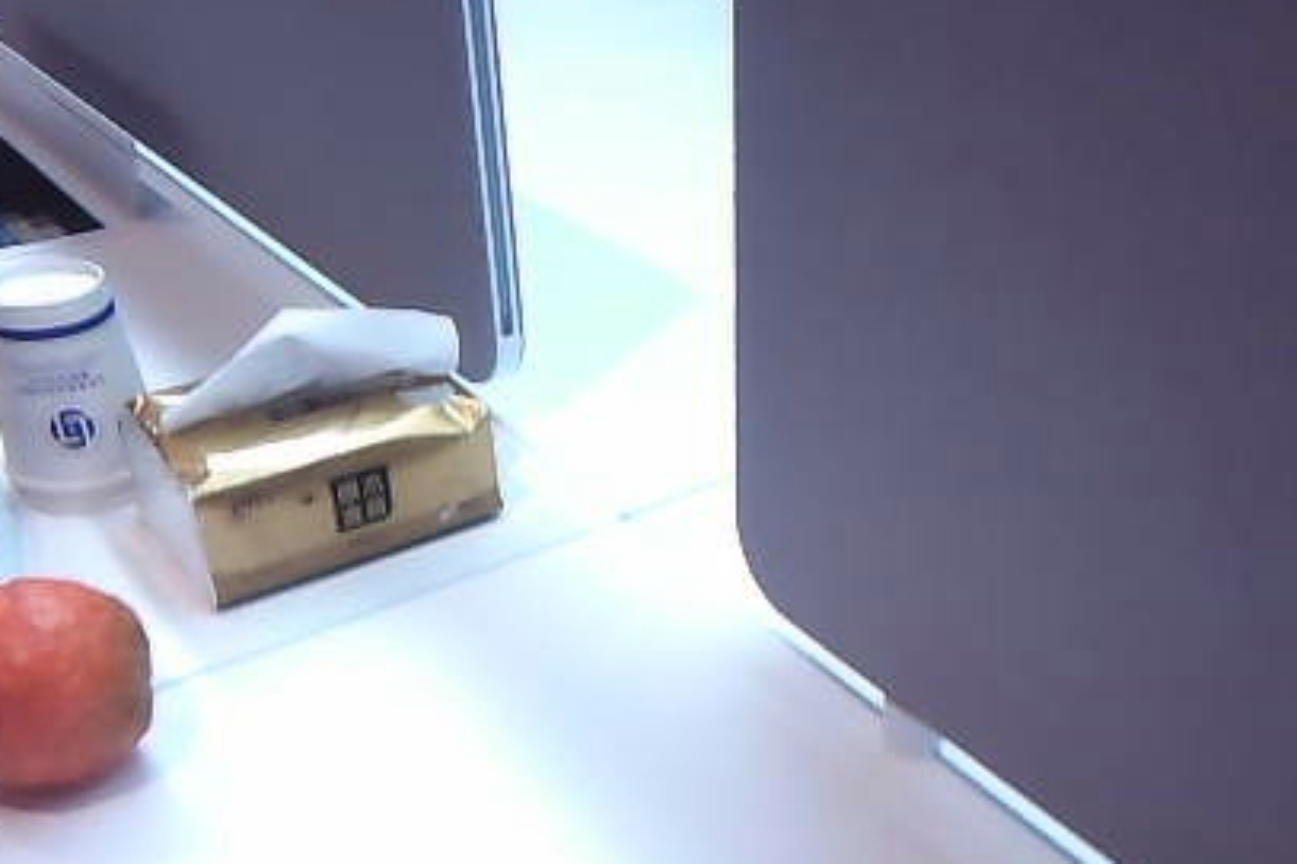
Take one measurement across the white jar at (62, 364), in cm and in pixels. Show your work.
Real size ≈ 11.2 cm
Edges: (45, 259), (87, 505)
Size in pixels = √((87 - 45)² + (505 - 259)²) = 250 px
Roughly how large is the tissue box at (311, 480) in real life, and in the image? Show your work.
Real size ≈ 15.6 cm
Edges: (137, 505), (491, 455)
Size in pixels = √((491 - 137)² + (505 - 455)²) = 358 px
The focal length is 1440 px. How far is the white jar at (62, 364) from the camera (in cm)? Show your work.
Distance from the camera = focal length · real size / size in pixels = 1440 · 11.2 / 250 = 64.5 cm
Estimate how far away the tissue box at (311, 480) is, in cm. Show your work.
Distance from the camera = focal length · real size / size in pixels = 1440 · 15.6 / 358 = 62.7 cm
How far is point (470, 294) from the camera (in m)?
0.71
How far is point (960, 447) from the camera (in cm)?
45.1
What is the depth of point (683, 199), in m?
1.05
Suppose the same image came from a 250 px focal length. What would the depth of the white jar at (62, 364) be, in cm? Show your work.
Distance from the camera = focal length · real size / size in pixels = 250 · 11.2 / 250 = 11.2 cm
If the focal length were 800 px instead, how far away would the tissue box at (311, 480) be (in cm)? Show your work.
Distance from the camera = focal length · real size / size in pixels = 800 · 15.6 / 358 = 34.9 cm
